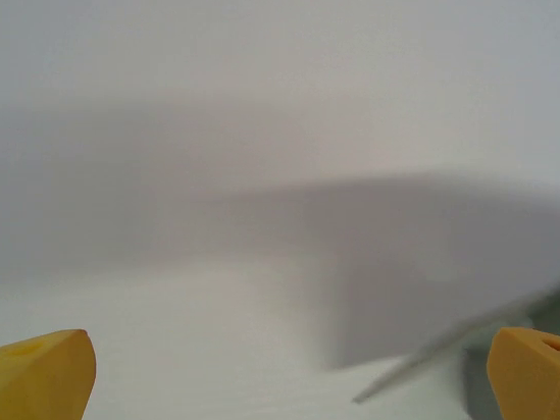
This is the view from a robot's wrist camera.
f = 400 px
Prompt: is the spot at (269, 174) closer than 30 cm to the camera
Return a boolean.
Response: True

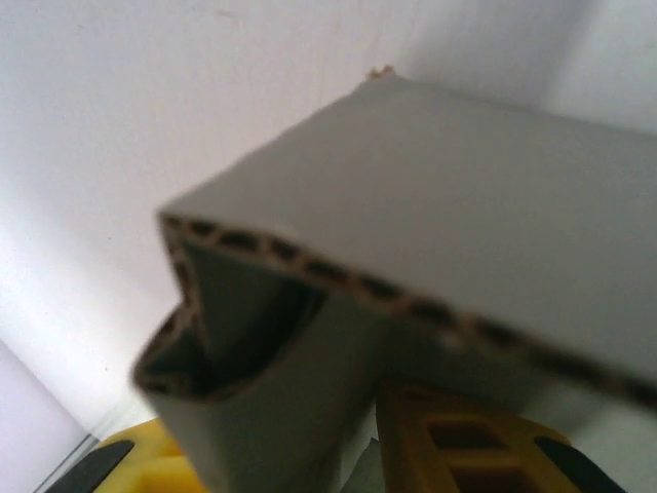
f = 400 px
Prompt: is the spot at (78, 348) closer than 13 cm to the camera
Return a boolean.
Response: False

